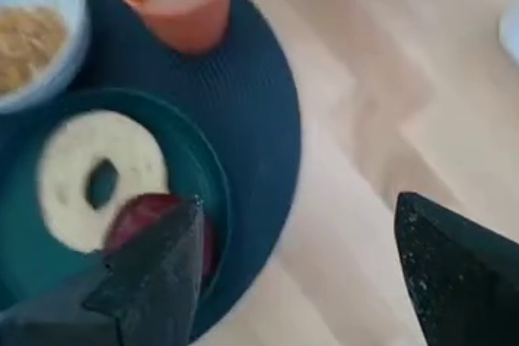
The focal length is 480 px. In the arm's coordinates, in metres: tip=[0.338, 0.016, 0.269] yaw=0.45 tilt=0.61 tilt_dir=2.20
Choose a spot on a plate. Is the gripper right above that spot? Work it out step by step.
Plate: pixel (21, 243)
Where the gripper would land: (309, 244)
Error right in the image ≈ -0.228 m
Error up in the image ≈ 0.000 m
Image right, in the arm's axes = (cos(yaw), sin(yaw)) = (cos(0.45), sin(0.45)) = (0.900, 0.435)
Image up, in the arm's axes = (-sin(yaw), cos(yaw)) = (-0.435, 0.900)
Move = error right × image right + error up × image up = -0.228 × (0.900, 0.435) + 0.000 × (-0.435, 0.900) = (-0.205, -0.099) m
New position = tip + move = (0.338, 0.016) + (-0.205, -0.099) = (0.133, -0.083) m
Length of the move = √((-0.205)² + (-0.099)²) = 0.228 m
Lined up (within 0.02 m)? 0.228 ≥ 0.02, so no
